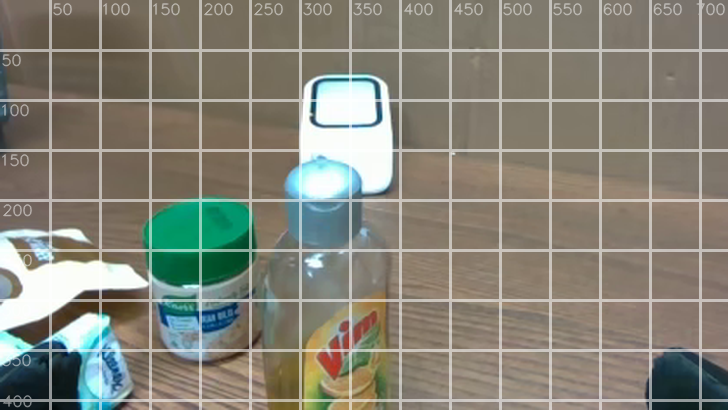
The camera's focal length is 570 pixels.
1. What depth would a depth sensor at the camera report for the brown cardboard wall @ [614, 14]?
approx. 51.9 centimetres
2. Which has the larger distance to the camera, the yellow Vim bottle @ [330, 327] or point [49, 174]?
point [49, 174]
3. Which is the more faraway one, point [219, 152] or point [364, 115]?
point [219, 152]
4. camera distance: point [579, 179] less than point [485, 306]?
no
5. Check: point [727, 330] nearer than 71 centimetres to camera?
yes
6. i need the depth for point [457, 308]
approx. 40.7 centimetres
